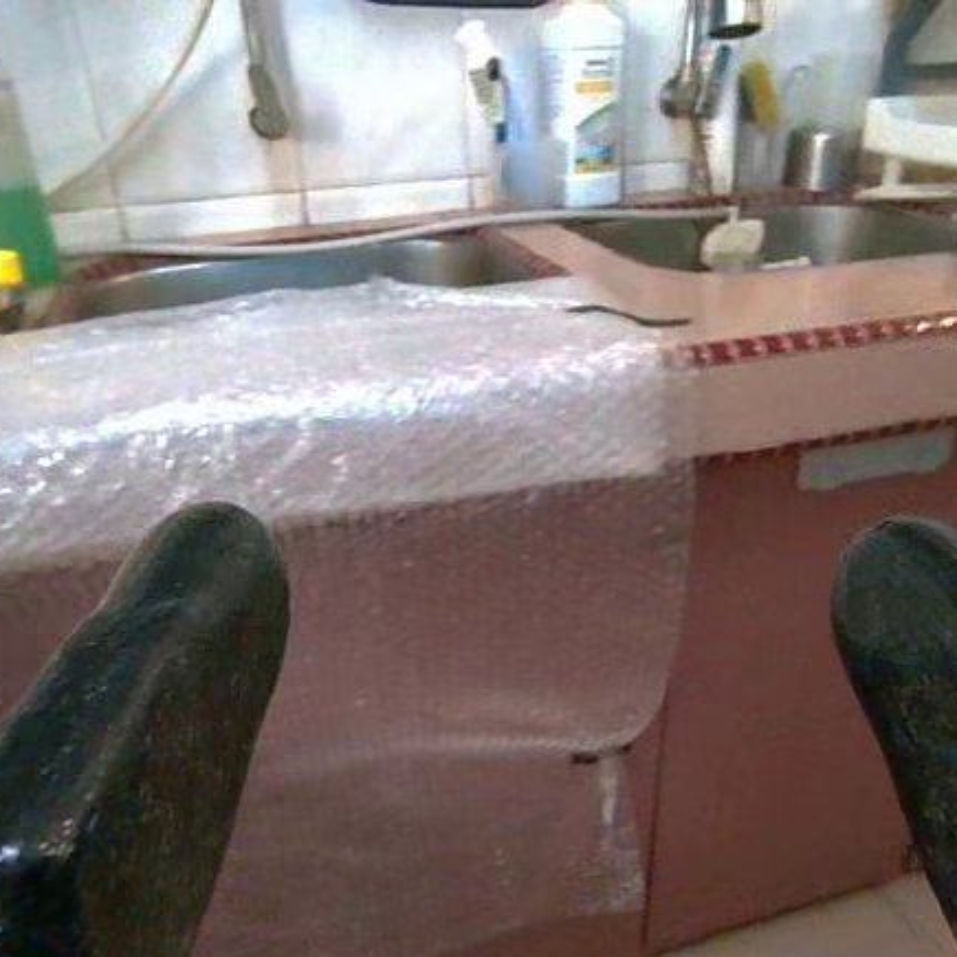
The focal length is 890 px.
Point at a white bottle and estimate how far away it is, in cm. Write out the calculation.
Location: (586, 38)
Opposite edges: (542, 104), (621, 104)
Span in pixels = 621 - 542 = 79 px
Real span ≈ 8.6 cm
Depth = focal length × real span / span in pixels = 890 × 8.6 / 79 = 96.9 cm
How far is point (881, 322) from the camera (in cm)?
59.5
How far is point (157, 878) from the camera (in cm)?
6.8
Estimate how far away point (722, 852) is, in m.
0.910
